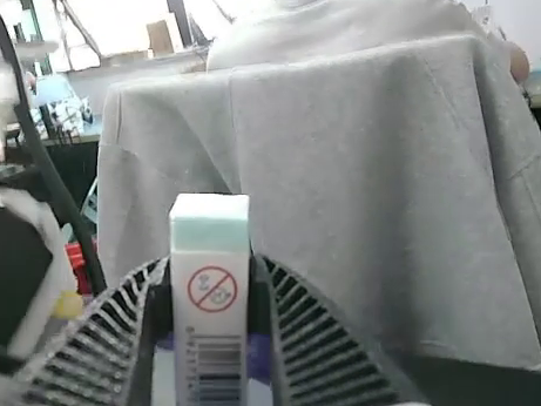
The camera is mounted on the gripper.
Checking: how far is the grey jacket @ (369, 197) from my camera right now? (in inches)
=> Close to 21.6 in.
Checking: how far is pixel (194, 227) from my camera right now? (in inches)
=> Close to 4.6 in.
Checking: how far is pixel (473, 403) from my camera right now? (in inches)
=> Close to 14.3 in.
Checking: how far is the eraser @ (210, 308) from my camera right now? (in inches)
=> Close to 4.8 in.
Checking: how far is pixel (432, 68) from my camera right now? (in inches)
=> Close to 19.1 in.
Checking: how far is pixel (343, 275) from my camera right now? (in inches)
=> Close to 22.9 in.
